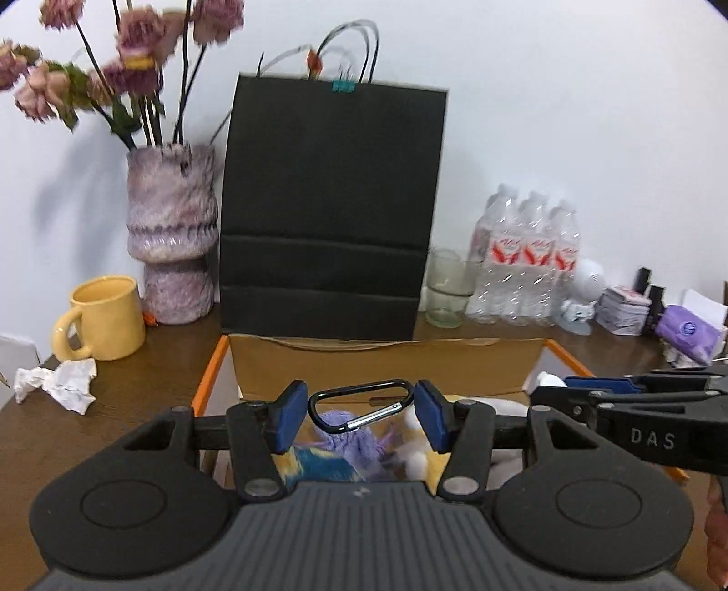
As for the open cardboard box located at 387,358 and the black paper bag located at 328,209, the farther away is the black paper bag.
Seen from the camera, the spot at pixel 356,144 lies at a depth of 36.1 centimeters.
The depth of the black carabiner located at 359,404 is 32.1 centimeters.
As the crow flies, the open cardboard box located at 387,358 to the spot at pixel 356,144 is 24.1 centimeters.
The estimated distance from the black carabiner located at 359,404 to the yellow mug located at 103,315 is 30.1 centimeters.
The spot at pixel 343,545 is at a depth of 4.4 centimeters.
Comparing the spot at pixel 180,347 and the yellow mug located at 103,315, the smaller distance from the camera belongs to the yellow mug located at 103,315.
